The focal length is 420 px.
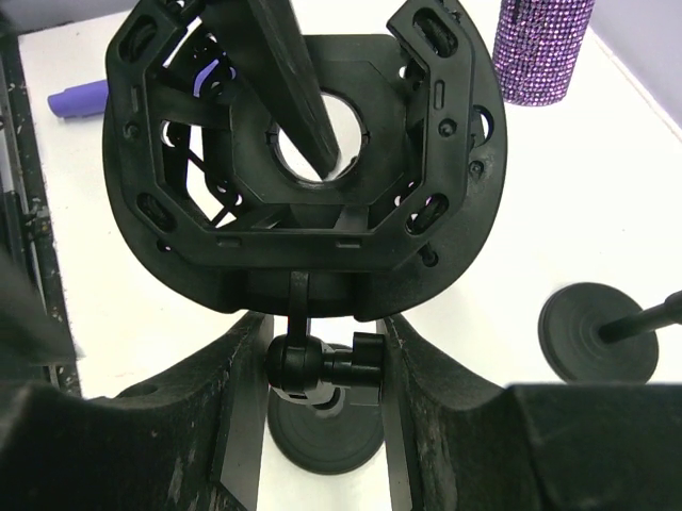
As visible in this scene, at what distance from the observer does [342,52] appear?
11.5 centimetres

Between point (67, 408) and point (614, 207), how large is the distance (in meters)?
0.543

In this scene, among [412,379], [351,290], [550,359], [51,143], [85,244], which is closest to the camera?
[412,379]

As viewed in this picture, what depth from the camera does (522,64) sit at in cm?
18.6

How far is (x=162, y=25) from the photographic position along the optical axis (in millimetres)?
88

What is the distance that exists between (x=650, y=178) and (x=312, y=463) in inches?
19.07

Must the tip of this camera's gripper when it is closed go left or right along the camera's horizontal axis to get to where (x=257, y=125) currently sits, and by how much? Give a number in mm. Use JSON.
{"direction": "left", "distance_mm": 20}

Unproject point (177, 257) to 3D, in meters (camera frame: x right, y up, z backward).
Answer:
(-0.042, 0.000, -0.106)

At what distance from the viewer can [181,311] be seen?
40.2 centimetres

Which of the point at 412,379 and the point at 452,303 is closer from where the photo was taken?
the point at 412,379

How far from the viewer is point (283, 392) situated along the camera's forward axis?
0.122m

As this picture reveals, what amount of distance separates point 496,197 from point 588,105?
1.732 feet

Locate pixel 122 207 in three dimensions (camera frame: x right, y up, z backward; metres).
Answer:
(-0.055, 0.013, -0.103)

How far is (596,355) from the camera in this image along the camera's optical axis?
0.384m

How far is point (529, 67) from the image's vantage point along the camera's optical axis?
0.186 m

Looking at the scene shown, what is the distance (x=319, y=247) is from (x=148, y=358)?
35.1cm

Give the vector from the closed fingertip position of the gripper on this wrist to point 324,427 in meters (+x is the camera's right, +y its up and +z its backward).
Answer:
(-0.011, -0.127, -0.211)

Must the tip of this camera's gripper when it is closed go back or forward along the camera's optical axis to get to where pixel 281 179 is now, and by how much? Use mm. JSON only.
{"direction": "back", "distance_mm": 21}

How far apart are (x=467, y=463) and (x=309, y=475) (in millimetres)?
346

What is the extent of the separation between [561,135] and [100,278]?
0.537 metres

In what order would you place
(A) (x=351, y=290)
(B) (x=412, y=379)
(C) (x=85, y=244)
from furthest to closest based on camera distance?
(C) (x=85, y=244) > (A) (x=351, y=290) > (B) (x=412, y=379)

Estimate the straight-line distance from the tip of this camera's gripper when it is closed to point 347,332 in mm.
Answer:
257

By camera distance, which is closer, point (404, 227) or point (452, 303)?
point (404, 227)

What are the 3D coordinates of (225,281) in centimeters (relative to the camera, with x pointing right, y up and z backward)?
(-3.1, -0.6, -10.9)

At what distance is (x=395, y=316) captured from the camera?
127 millimetres

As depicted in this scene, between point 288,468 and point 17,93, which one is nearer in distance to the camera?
point 288,468

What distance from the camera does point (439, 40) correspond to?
0.088 meters
